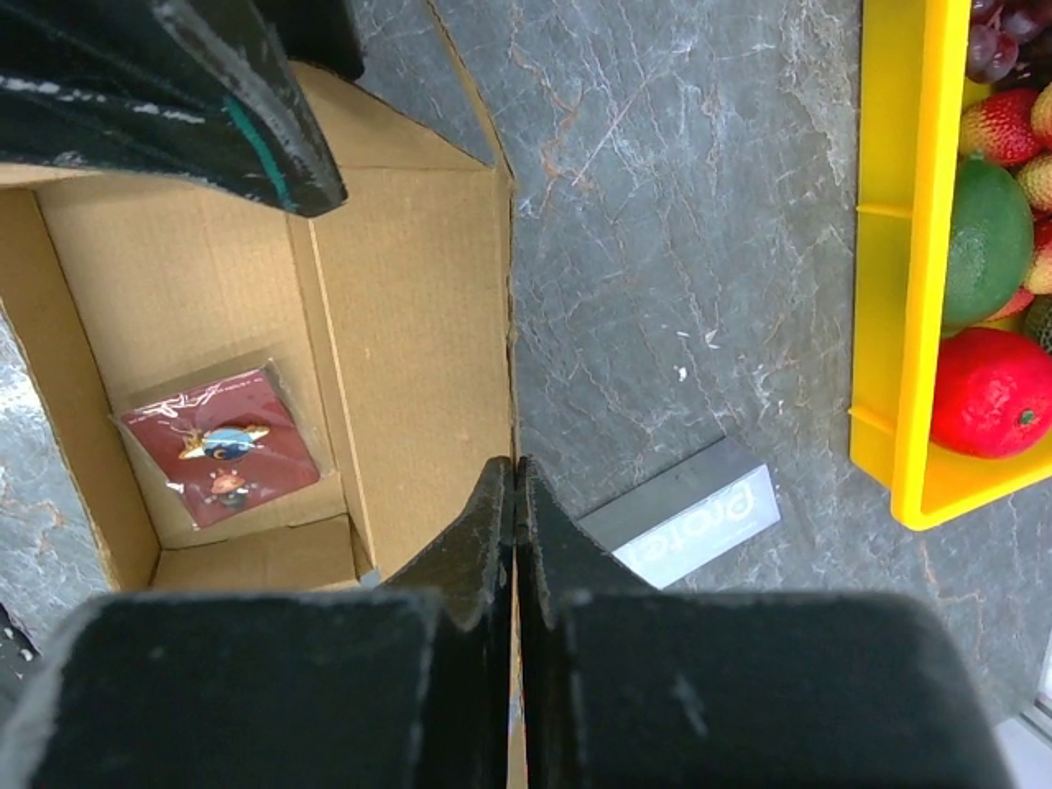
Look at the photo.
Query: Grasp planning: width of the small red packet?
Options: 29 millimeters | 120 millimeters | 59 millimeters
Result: 59 millimeters
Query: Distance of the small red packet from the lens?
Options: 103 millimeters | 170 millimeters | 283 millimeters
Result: 283 millimeters
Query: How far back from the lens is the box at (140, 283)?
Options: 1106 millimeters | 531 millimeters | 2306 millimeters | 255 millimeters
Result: 255 millimeters
